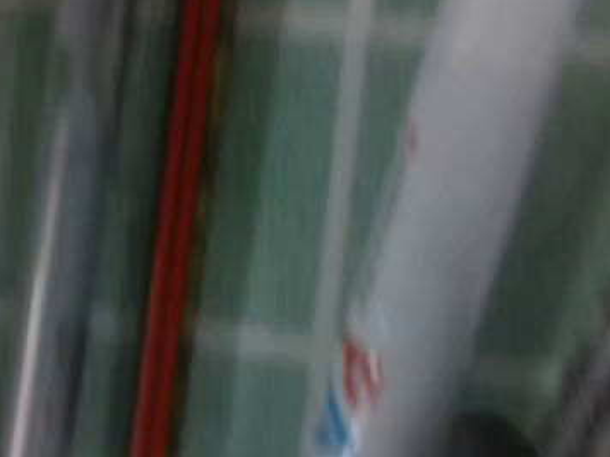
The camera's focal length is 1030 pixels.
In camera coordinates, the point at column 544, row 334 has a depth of 141 mm.
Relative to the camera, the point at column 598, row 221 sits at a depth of 139 mm.
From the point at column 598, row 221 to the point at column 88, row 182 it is 68 mm.
